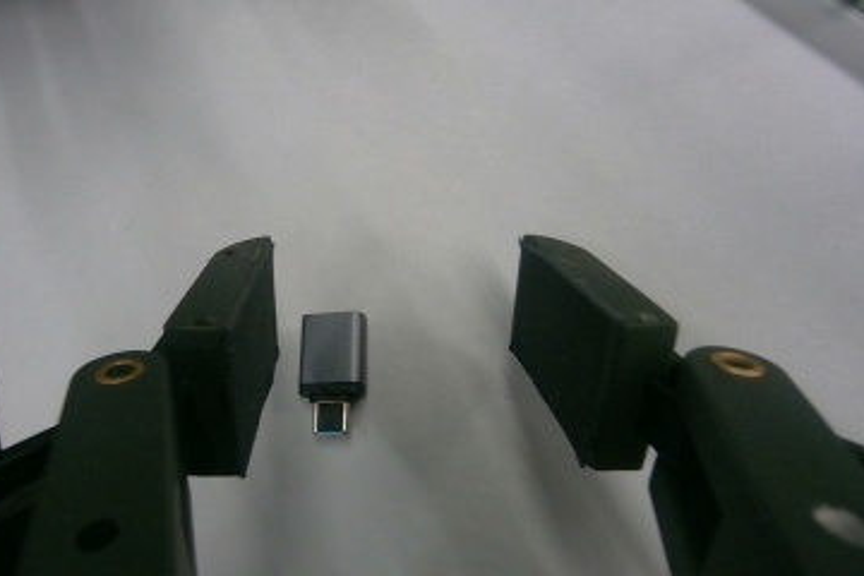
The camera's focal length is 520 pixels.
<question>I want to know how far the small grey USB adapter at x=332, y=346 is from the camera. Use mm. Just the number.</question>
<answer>114</answer>
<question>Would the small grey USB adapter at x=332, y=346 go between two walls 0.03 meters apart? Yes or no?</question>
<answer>yes</answer>
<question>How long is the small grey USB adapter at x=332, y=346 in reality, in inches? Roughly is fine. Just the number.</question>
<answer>1</answer>
